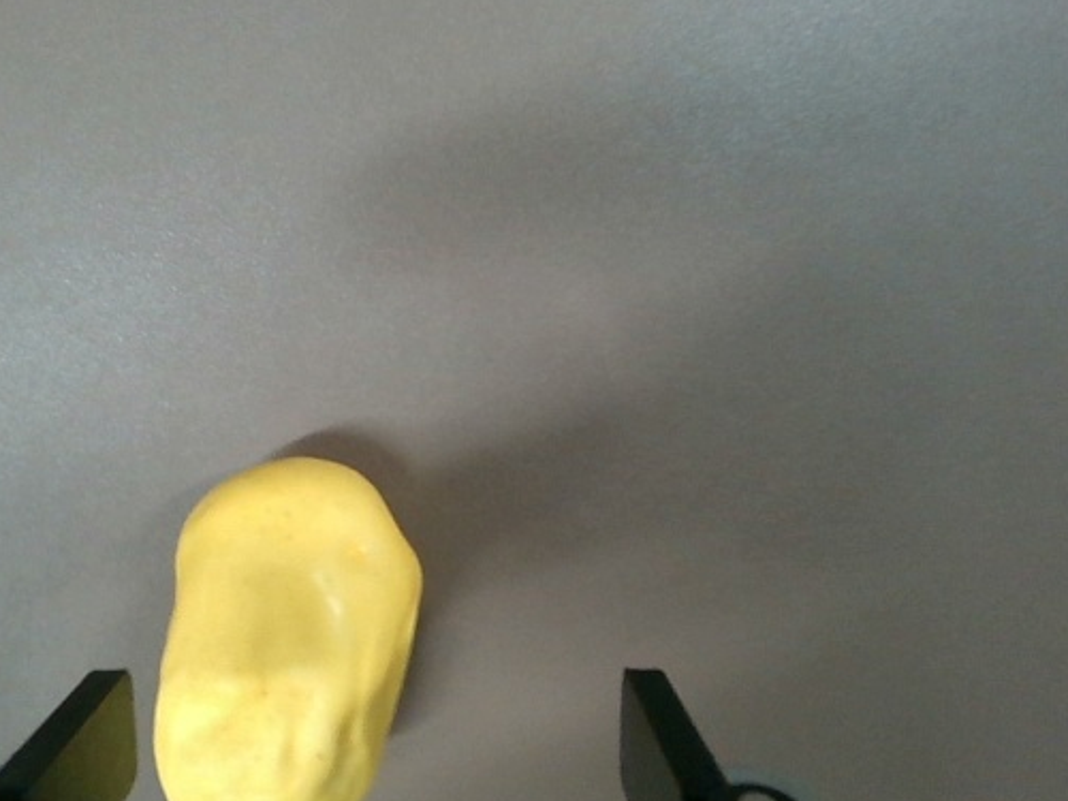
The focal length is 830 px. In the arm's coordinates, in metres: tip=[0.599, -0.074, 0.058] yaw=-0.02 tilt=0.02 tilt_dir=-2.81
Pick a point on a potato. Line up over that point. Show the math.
Potato: pixel (291, 656)
Going straight down, the gripper lands at: (387, 681)
Gap right in the picture: about -0.019 m
Gap up in the picture: about 0.010 m
Picture right, in the arm's axes = (cos(yaw), sin(yaw)) = (cos(-0.02), sin(-0.02)) = (1.000, -0.020)
Picture up, in the arm's axes = (-sin(yaw), cos(yaw)) = (0.020, 1.000)
Move = gap right * picture right + gap up * picture up = -0.019 * (1.000, -0.020) + 0.010 * (0.020, 1.000) = (-0.019, 0.010) m
New position = tip + move = (0.599, -0.074) + (-0.019, 0.010) = (0.580, -0.064) m
Distance to move = sqrt((-0.019)^2 + 0.010^2) = 0.021 m
Lined up before moving (within 0.02 m)? 0.021 >= 0.02, so no
